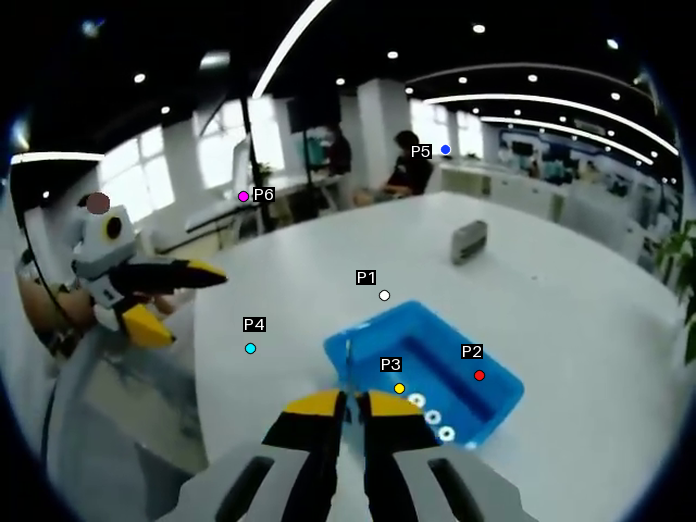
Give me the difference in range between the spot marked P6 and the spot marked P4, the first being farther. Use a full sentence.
Subtracting the depth of the spot marked P4 from that of the spot marked P6 gives 18.2 inches.
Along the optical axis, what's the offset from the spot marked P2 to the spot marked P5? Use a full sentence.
Along the optical axis, the spot marked P5 is offset behind the spot marked P2 by 172.8 inches.
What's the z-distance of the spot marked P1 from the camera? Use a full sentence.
The camera is separated from the spot marked P1 by 14.8 inches.
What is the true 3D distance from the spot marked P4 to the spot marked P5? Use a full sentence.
The estimated distance from the spot marked P5 to the spot marked P4 is 230.3 inches.
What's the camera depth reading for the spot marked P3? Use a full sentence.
The picture puts the spot marked P3 at a depth of 8.7 inches.
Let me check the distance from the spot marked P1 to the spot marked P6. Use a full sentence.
The straight-line distance between the spot marked P1 and the spot marked P6 is 26.9 inches.
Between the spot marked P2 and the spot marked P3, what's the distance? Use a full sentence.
The segment joining the spot marked P2 and the spot marked P3 has a length of 3.3 inches.
